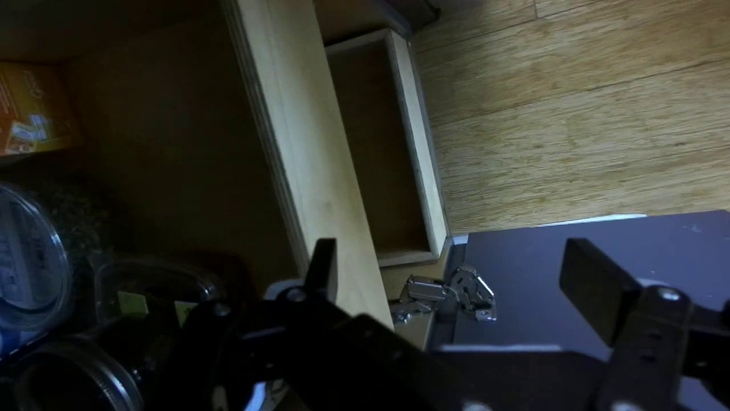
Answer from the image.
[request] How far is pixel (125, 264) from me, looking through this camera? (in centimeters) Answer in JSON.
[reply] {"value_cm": 29.4}
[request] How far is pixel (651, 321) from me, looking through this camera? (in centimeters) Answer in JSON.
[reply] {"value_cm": 9.6}
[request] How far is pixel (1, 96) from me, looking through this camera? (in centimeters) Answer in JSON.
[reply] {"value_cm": 29.6}
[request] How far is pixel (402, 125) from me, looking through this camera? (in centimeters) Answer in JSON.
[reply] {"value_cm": 59.2}
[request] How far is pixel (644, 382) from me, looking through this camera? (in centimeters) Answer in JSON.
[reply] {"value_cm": 7.5}
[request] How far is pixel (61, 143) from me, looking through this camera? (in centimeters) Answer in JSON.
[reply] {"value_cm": 33.2}
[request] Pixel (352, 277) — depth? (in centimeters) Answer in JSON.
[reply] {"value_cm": 27.3}
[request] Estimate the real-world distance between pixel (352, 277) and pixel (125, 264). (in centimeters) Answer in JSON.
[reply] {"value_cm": 16.1}
